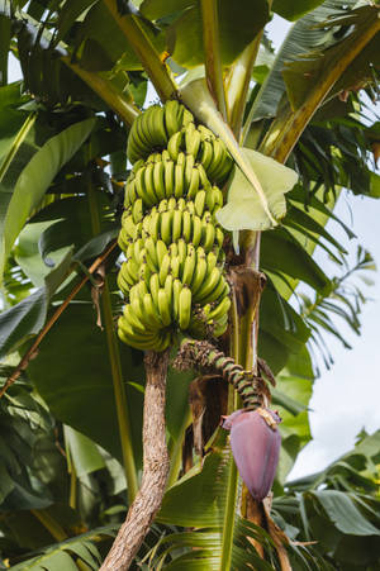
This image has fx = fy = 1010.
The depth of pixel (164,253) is 3.02 m.
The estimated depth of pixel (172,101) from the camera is 3.42 m.
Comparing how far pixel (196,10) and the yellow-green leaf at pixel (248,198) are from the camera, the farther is pixel (196,10).
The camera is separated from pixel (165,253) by 3.01 m.
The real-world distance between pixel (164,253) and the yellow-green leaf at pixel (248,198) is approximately 0.30 m.
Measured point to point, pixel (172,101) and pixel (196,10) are 0.33 m apart.
